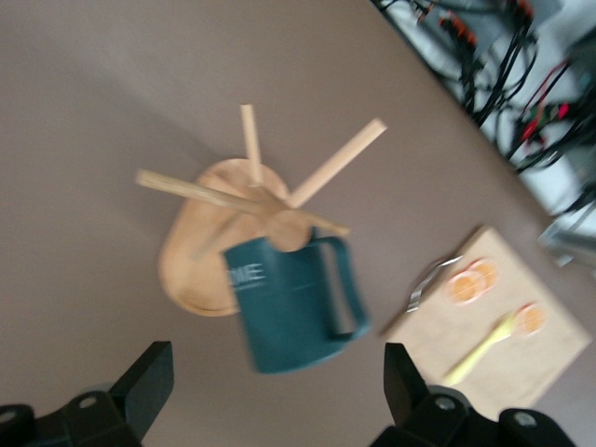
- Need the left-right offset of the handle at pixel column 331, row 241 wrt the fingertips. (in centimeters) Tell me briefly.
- Around 3.2cm right.
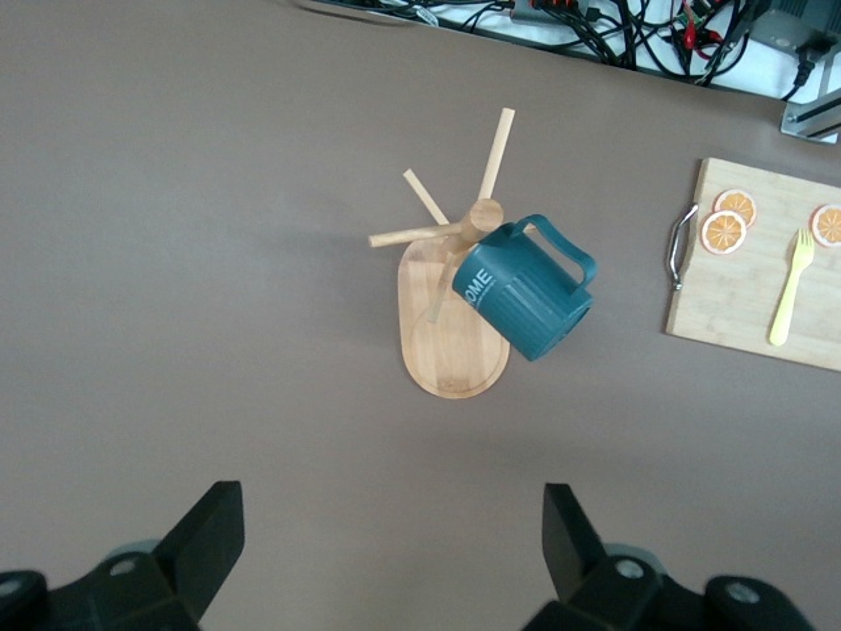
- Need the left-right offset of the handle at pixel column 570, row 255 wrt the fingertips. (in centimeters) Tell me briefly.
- Around 12.4cm right.
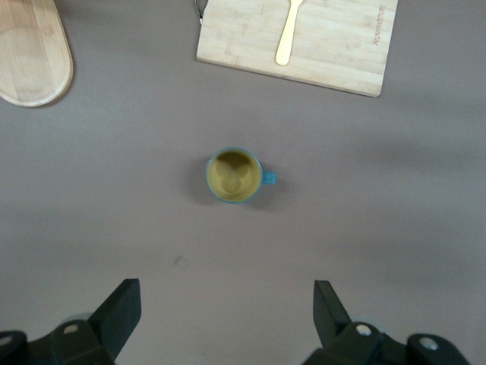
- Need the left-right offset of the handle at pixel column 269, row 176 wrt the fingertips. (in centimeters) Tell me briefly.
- Around 4.6cm right.
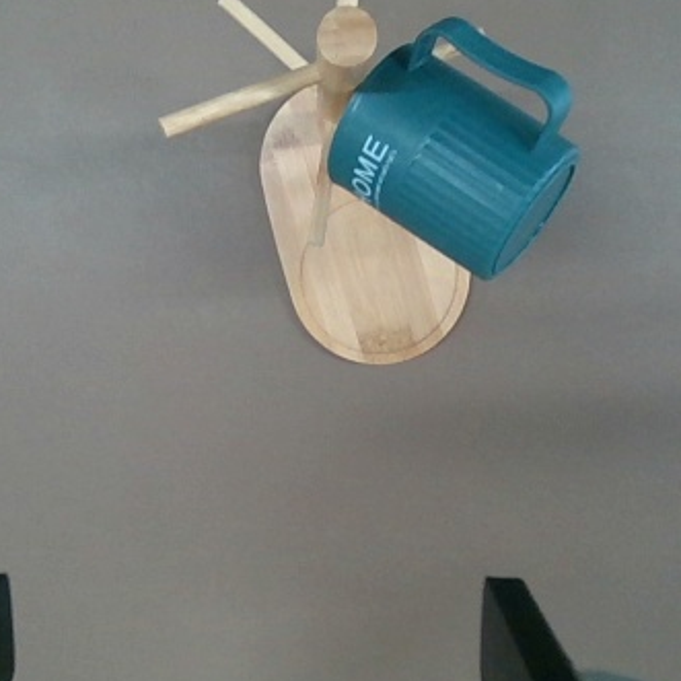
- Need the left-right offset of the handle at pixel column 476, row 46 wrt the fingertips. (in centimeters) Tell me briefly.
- Around 8.8cm right.
